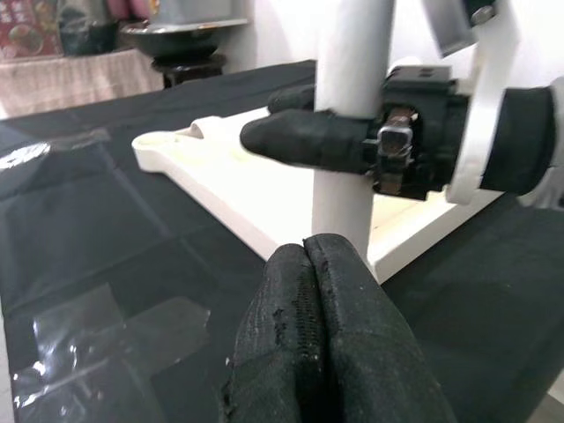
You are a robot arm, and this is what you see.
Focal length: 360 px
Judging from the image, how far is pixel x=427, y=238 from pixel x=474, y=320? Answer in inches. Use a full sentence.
Between pixel x=427, y=238 and pixel x=474, y=320, the distance is 3.2 inches.
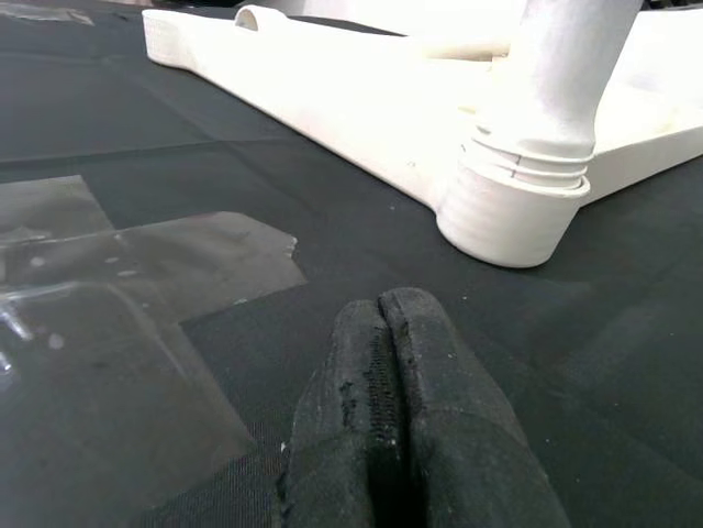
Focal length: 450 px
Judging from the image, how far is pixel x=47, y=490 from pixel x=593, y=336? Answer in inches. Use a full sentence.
Between pixel x=47, y=490 and pixel x=593, y=336, the distance is 6.8 inches.
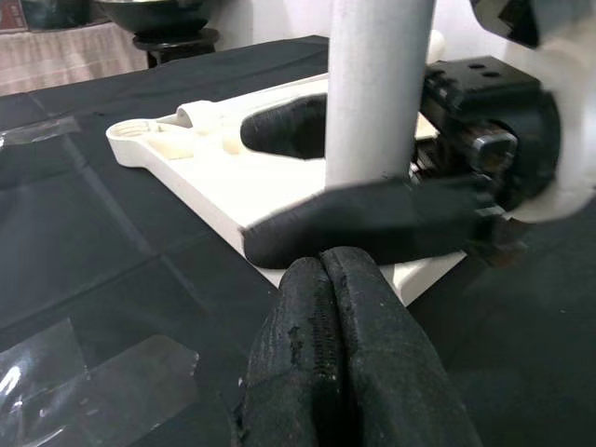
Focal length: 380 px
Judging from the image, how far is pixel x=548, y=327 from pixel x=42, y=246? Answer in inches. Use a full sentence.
Between pixel x=548, y=327 and pixel x=42, y=246, the distance is 15.4 inches.
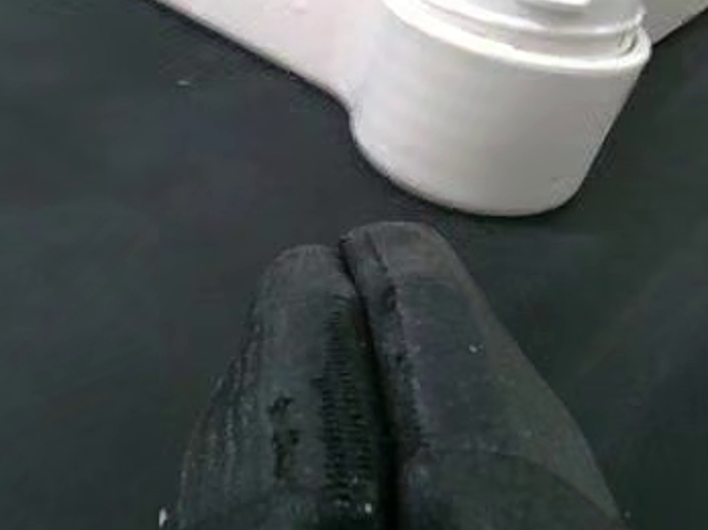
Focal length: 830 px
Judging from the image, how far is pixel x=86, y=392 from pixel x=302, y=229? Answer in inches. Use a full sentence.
Between pixel x=86, y=392 and pixel x=302, y=229, the distance is 2.4 inches.
